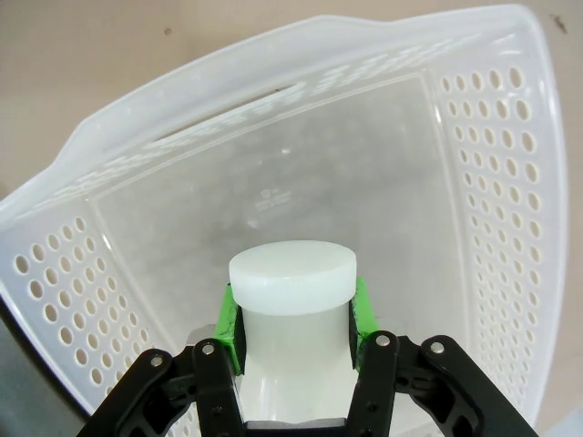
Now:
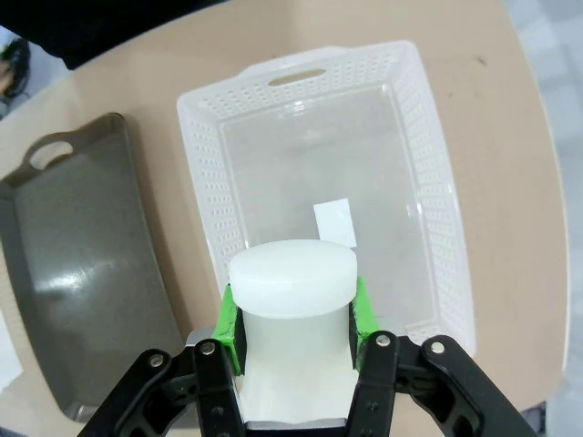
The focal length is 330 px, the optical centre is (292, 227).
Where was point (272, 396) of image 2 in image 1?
moved
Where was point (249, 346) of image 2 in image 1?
moved
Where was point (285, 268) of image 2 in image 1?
moved
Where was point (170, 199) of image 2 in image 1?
hidden
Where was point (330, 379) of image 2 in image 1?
moved
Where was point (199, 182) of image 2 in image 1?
[75, 389]
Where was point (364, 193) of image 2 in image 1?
[377, 290]
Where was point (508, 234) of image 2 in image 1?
[565, 293]
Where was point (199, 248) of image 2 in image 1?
hidden
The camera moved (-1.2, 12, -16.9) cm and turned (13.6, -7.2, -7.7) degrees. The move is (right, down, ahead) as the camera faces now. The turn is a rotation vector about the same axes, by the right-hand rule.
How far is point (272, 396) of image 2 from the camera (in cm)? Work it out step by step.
Same point in image 1: it moved, so can't triangulate
Estimated depth ≈ 12.7 cm
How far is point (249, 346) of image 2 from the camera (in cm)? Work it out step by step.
Same point in image 1: it moved, so can't triangulate
Estimated depth ≈ 12.7 cm
